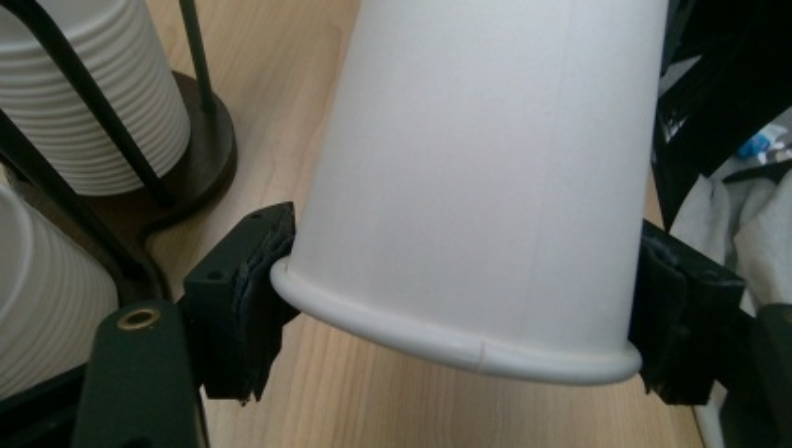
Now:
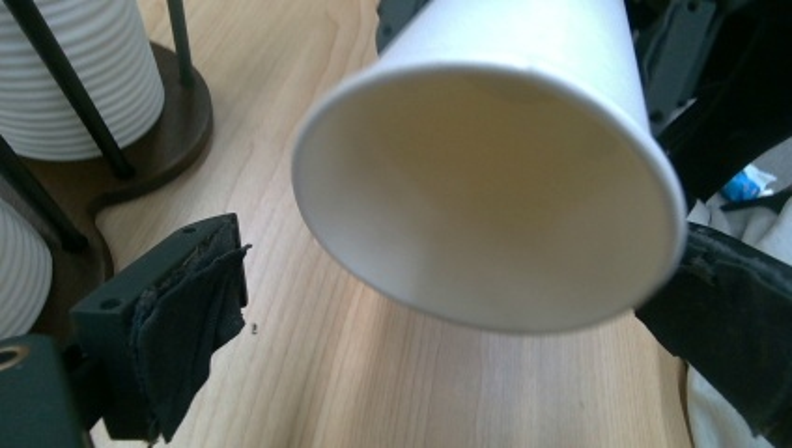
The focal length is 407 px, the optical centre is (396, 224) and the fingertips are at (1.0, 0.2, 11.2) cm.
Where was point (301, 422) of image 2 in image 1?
[344, 412]
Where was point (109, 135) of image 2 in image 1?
[149, 168]
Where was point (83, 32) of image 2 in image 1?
[117, 74]
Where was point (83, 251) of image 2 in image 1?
[140, 276]
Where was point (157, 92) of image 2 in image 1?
[184, 121]
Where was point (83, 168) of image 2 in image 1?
[129, 200]
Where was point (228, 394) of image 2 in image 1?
[279, 392]
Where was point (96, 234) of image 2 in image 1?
[148, 259]
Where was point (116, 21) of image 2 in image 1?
[143, 58]
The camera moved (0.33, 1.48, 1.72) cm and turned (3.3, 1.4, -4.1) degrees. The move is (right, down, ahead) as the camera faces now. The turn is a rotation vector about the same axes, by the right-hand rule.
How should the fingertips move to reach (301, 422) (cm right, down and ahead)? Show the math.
In image 1: (344, 412)
Lens distortion: small
Corrected for the turn = (344, 412) rotated by (-3.3, -1.4, 4.1) degrees = (318, 437)
Disparity in x = 318 − 301 = 17 px
Pixels from centre = 318 − 396 = -78 px
Depth = (focal length × move right − pixels from centre × move ahead) / disparity = (407 × 0.33 − (-78) × 1.72) / 17 = (134.31 − (-134.16)) / 17 = 268.47 / 17 = 15.8 cm
Right of the camera = (x − centre x) × depth / focal length = (301 − 396) × 15.8 / 407 = -3.7 cm
Down from the camera = (y − centre y) × depth / focal length = (422 − 224) × 15.8 / 407 = 7.7 cm
From the fingertips = (right, down, depth) − fingertips = (-3.7, 7.7, 15.8) − (1.0, 0.2, 11.2) = (-4.7, 7.5, 4.6) cm
Would the fingertips close on that exact spot? no
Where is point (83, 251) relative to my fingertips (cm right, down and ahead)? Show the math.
In image 1: (140, 276)
Lens distortion: small
Corrected for the turn = (140, 276) rotated by (-3.3, -1.4, 4.1) degrees = (120, 282)
Disparity in x = 120 − 83 = 37 px
Pixels from centre = 120 − 396 = -276 px
Depth = (focal length × move right − pixels from centre × move ahead) / disparity = (407 × 0.33 − (-276) × 1.72) / 37 = (134.31 − (-474.72)) / 37 = 609.03 / 37 = 16.5 cm
Right of the camera = (x − centre x) × depth / focal length = (83 − 396) × 16.5 / 407 = -12.7 cm
Down from the camera = (y − centre y) × depth / focal length = (251 − 224) × 16.5 / 407 = 1.1 cm
From the fingertips = (right, down, depth) − fingertips = (-12.7, 1.1, 16.5) − (1.0, 0.2, 11.2) = (-13.7, 0.9, 5.3) cm
Would the fingertips close on that exact spot? no
